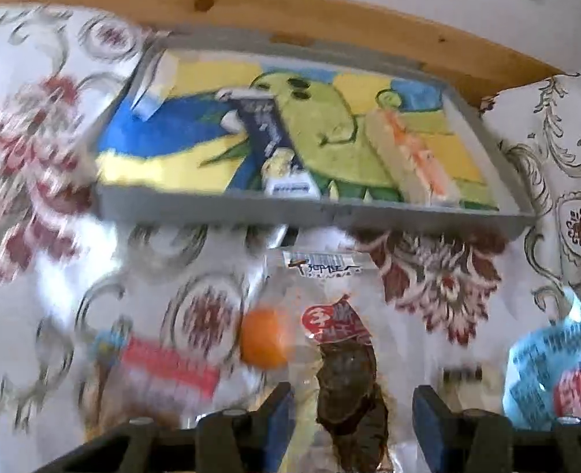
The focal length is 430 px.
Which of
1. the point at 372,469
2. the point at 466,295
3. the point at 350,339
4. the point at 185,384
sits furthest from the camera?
the point at 466,295

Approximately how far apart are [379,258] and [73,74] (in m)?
0.300

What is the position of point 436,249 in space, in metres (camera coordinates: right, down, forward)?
(0.114, 0.009, 0.321)

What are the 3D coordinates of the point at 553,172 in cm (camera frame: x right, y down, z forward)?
(26.6, -7.4, 37.8)

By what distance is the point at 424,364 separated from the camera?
0.905ft

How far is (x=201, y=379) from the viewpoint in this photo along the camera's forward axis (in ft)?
0.778

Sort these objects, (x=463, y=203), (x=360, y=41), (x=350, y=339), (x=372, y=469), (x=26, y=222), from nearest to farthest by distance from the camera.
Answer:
(x=372, y=469)
(x=350, y=339)
(x=26, y=222)
(x=463, y=203)
(x=360, y=41)

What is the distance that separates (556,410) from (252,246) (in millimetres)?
226

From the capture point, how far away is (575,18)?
0.491 m

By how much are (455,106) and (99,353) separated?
1.461 feet

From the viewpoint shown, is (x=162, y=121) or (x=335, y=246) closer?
(x=335, y=246)

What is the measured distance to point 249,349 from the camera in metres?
0.240

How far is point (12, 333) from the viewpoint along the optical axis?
0.732 ft

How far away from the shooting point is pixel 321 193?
1.127 ft

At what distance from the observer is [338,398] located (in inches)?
5.24

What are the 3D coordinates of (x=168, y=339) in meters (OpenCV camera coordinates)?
(-0.078, 0.062, 0.257)

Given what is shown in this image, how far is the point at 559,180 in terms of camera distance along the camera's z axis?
0.374 metres

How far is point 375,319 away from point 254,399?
0.324 ft

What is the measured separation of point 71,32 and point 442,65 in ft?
1.382

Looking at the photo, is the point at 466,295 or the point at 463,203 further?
the point at 463,203

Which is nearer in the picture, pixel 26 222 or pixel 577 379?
pixel 577 379

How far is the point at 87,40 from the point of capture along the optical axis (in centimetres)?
33.5

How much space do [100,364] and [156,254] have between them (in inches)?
3.92
